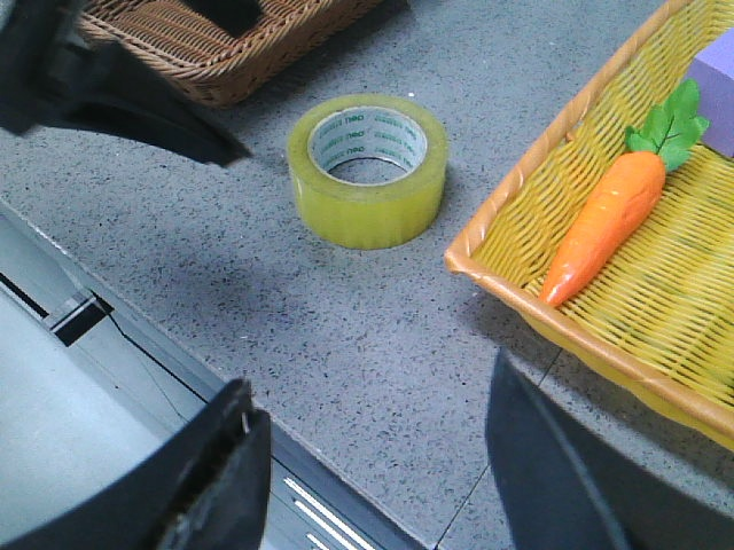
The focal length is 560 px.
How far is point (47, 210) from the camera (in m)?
0.414
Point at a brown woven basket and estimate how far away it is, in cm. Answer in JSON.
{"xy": [218, 69], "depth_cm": 40.9}
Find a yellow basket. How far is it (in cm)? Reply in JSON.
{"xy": [650, 325], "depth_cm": 34.4}
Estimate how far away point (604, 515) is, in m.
0.066
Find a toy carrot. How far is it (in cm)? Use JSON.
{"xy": [627, 191], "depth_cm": 36.2}
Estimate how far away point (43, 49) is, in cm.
20.7
